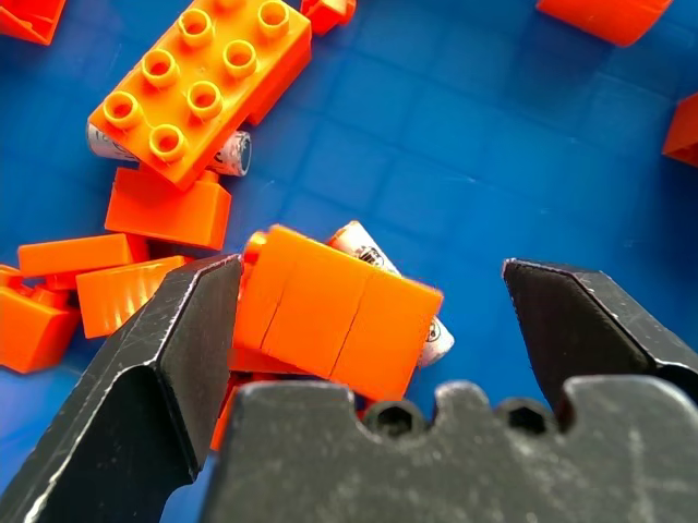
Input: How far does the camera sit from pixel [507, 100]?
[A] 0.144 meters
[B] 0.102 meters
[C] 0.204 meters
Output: [A] 0.144 meters
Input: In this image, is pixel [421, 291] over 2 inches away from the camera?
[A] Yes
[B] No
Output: [A] Yes
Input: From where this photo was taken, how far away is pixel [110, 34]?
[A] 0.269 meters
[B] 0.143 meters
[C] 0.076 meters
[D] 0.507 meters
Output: [B] 0.143 meters
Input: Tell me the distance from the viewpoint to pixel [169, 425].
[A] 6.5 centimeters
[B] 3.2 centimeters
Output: [A] 6.5 centimeters
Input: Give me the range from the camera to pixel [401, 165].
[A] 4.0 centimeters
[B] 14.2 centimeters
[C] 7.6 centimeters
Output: [B] 14.2 centimeters
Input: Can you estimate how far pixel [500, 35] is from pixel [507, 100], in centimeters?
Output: 2.3 centimeters
